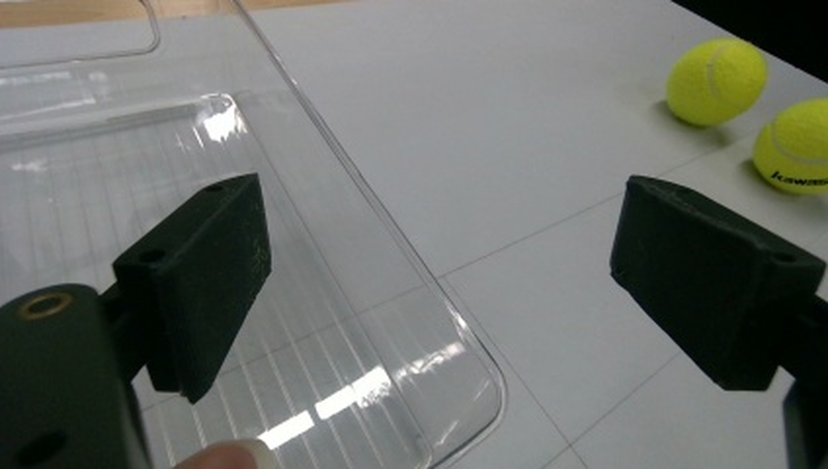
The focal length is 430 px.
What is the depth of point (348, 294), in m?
0.197
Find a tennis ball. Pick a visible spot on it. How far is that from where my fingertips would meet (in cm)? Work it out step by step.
Where the fingertips would meet: pixel (432, 216), depth ≈ 10.8 cm
Tennis ball: pixel (717, 79), depth ≈ 31.9 cm
Forward = object depth - fingertip depth = 31.9 - 10.8 = 21.1 cm
Right of the fingertips ≈ 22.6 cm
Down from the fingertips ≈ -11.3 cm
Straight-line distance = √(forward² + right² + down²) = √(21.1² + 22.6² + (-11.3)²) = 32.9 cm
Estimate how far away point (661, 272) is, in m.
0.086
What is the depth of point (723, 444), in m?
0.182
